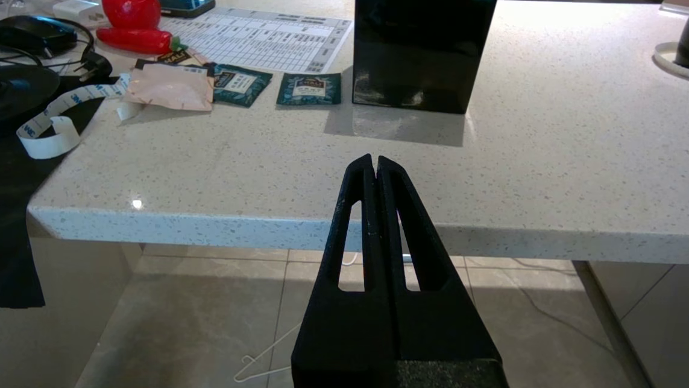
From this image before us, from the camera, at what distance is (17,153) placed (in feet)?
1.261

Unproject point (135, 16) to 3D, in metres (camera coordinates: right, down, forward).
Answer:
(-0.313, -0.266, 0.578)

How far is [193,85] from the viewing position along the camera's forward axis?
0.461 meters

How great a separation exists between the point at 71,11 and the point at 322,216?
61.2 cm

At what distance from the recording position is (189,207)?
338mm

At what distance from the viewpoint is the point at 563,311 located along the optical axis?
1.286m

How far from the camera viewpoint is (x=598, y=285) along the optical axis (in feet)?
4.312

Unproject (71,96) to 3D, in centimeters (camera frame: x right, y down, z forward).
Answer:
(-31.3, -11.2, 44.1)

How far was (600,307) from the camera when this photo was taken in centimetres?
128.0

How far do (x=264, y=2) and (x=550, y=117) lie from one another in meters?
0.561

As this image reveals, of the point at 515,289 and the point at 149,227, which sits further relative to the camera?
the point at 515,289

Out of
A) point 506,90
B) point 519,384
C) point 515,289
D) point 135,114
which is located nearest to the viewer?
point 135,114

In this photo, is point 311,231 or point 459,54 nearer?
point 311,231

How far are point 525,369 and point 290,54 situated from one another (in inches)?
43.81

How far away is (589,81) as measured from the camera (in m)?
0.525

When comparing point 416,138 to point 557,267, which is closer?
point 416,138

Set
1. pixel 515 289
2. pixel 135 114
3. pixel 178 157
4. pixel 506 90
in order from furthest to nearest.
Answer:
1. pixel 515 289
2. pixel 506 90
3. pixel 135 114
4. pixel 178 157

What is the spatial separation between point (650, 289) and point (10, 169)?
137.5 cm

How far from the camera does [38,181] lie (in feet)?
1.173

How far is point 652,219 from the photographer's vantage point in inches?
13.45

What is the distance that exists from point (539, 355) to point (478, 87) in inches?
39.76

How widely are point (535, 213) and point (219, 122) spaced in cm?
33.3

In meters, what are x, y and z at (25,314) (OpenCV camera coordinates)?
(-0.798, 0.300, 0.967)
